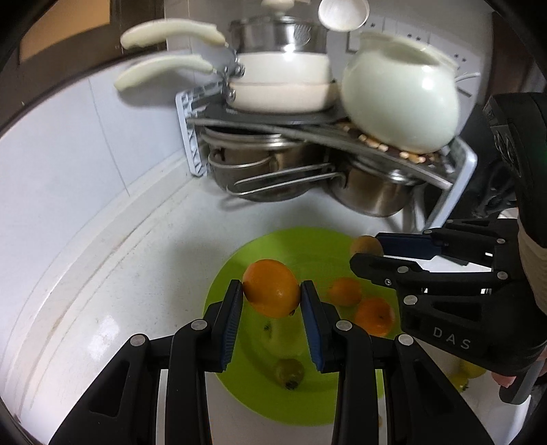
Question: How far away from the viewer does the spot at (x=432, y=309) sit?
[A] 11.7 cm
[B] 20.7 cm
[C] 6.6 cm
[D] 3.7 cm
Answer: C

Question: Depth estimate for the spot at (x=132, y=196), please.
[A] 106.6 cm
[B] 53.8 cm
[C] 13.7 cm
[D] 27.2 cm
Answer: D

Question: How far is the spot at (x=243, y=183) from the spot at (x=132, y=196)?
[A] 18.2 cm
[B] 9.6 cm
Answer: A

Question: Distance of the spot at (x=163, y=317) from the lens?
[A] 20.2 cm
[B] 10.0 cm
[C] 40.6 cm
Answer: A

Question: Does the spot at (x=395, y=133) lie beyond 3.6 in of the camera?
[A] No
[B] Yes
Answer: B

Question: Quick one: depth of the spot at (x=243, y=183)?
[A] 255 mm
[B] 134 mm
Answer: A

